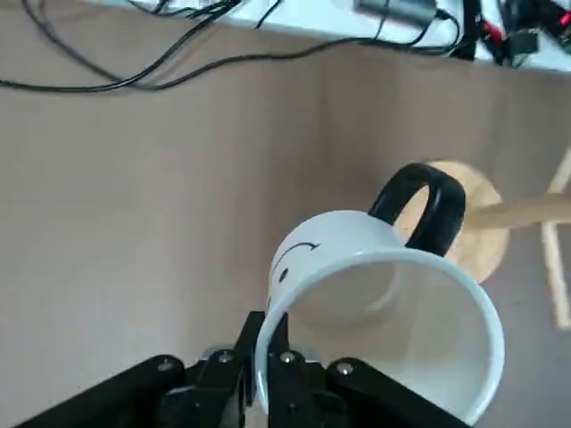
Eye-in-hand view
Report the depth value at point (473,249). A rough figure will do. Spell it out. Forty centimetres.
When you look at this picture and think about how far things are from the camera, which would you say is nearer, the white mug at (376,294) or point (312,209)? The white mug at (376,294).
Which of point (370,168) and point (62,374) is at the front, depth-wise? Point (62,374).
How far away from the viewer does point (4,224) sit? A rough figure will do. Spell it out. Thirty-three centimetres.
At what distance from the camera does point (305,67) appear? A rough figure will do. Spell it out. Forty centimetres.
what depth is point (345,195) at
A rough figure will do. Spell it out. Thirty-nine centimetres.
